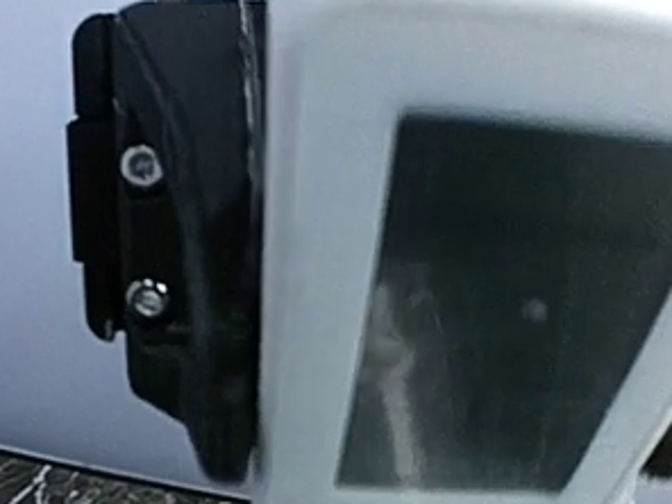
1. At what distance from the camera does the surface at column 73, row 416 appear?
76.8 cm
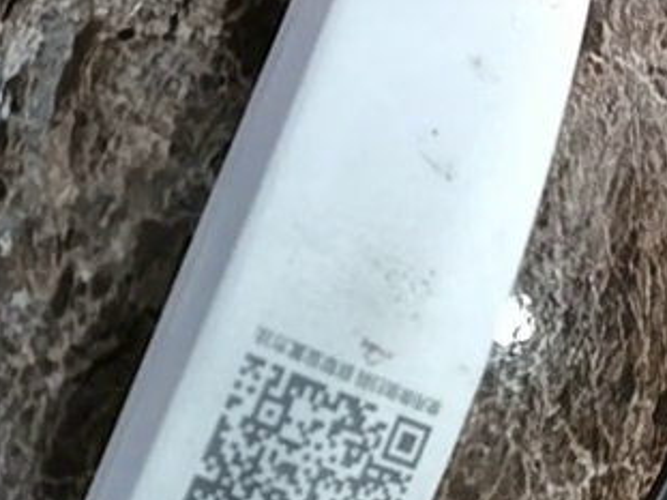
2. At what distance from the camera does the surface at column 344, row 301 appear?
8.1 cm
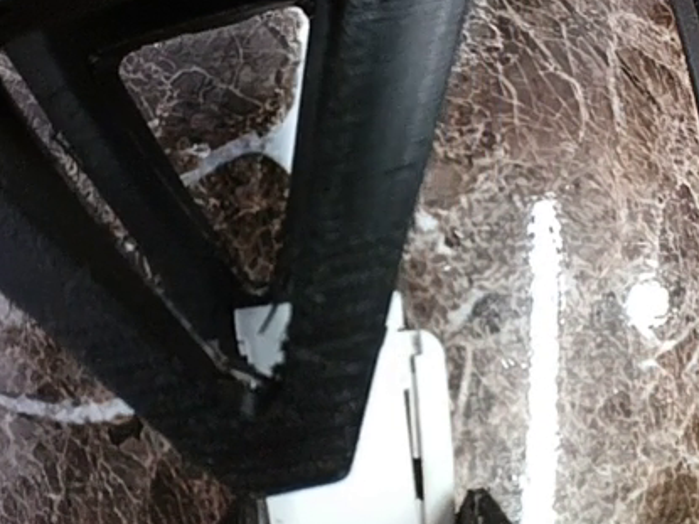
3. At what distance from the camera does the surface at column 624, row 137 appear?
13.8 cm
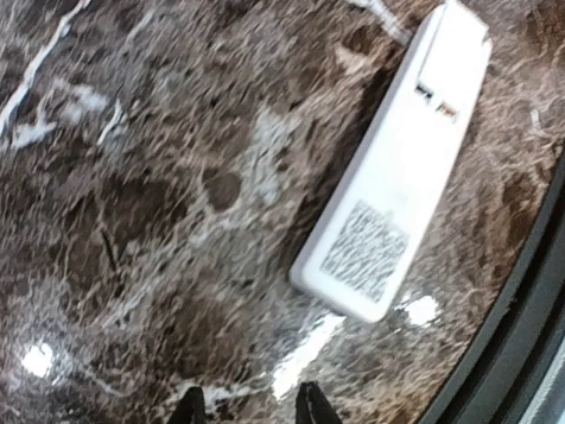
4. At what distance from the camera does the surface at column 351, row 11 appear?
18.3 cm
